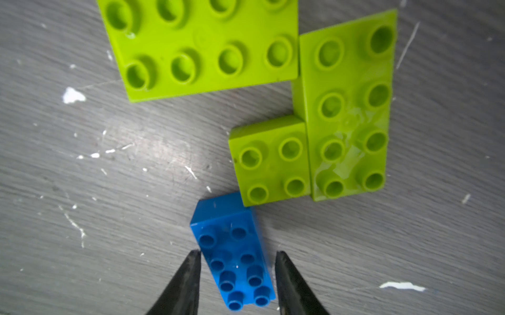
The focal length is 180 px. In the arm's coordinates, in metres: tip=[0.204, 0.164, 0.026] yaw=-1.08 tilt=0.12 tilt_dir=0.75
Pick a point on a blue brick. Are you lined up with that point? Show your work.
Blue brick: pixel (225, 227)
Spot straight below the gripper: (255, 260)
Error right in the picture ≈ -0.015 m
Error up in the picture ≈ 0.021 m
Picture right, in the arm's axes = (cos(yaw), sin(yaw)) = (cos(-1.08), sin(-1.08)) = (0.471, -0.882)
Picture up, in the arm's axes = (-sin(yaw), cos(yaw)) = (0.882, 0.471)
Move = error right × picture right + error up × picture up = -0.015 × (0.471, -0.882) + 0.021 × (0.882, 0.471) = (0.011, 0.023) m
New position = tip + move = (0.204, 0.164) + (0.011, 0.023) = (0.215, 0.187) m
Length of the move = √(0.011² + 0.023²) = 0.025 m
Lined up (within 0.02 m)? 0.025 ≥ 0.02, so no
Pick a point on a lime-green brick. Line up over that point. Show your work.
Lime-green brick: pixel (188, 46)
Spot straight below the gripper: (255, 260)
Error right in the picture ≈ -0.023 m
Error up in the picture ≈ 0.092 m
Picture right, in the arm's axes = (cos(yaw), sin(yaw)) = (cos(-1.08), sin(-1.08)) = (0.471, -0.882)
Picture up, in the arm's axes = (-sin(yaw), cos(yaw)) = (0.882, 0.471)
Move = error right × picture right + error up × picture up = -0.023 × (0.471, -0.882) + 0.092 × (0.882, 0.471) = (0.070, 0.064) m
New position = tip + move = (0.204, 0.164) + (0.070, 0.064) = (0.274, 0.228) m
Length of the move = √(0.070² + 0.064²) = 0.095 m
Lined up to begin with (within 0.02 m)? 0.095 ≥ 0.02, so no
